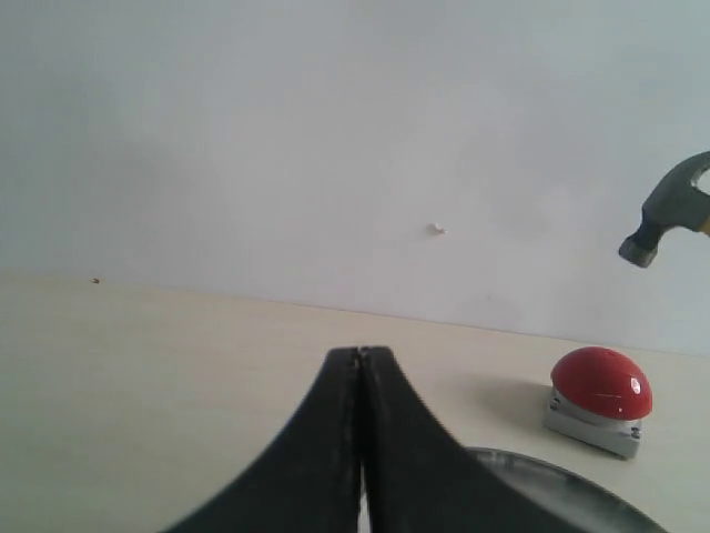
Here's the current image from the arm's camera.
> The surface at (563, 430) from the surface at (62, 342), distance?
About 46.9cm apart.
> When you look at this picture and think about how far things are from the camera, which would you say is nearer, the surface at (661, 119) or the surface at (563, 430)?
It's the surface at (563, 430).
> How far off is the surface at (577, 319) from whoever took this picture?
70.9cm, roughly.
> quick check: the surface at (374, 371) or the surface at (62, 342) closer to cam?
Going with the surface at (374, 371).
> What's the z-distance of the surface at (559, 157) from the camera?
I'd say 63.0cm.
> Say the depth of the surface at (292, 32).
It's roughly 55.8cm from the lens.
